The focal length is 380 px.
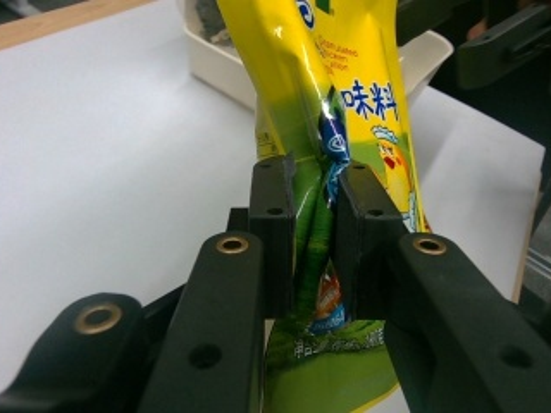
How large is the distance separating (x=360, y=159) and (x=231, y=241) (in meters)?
0.08

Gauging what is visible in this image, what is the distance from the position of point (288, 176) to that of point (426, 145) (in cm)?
33.9

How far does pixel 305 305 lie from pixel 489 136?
0.43 metres

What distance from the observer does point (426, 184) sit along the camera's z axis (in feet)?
1.18

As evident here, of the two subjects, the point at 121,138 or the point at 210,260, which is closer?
the point at 210,260

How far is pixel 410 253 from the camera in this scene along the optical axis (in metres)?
0.07

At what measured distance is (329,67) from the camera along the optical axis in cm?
15.6

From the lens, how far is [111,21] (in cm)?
43.5

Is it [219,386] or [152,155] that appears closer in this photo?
[219,386]

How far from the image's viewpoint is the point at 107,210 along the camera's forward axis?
27.3 cm

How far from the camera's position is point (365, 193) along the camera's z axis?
95mm

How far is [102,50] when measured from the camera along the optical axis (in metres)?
0.40

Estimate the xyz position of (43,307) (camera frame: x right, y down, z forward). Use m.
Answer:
(-0.137, 0.060, 0.223)

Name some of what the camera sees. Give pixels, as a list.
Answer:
- pouch (333, 78)

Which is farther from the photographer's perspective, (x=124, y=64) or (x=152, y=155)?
(x=124, y=64)

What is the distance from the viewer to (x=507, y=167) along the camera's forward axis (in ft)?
1.33

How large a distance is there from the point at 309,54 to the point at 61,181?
24.1 cm

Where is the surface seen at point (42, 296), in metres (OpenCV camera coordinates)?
(-0.140, 0.054, 0.226)
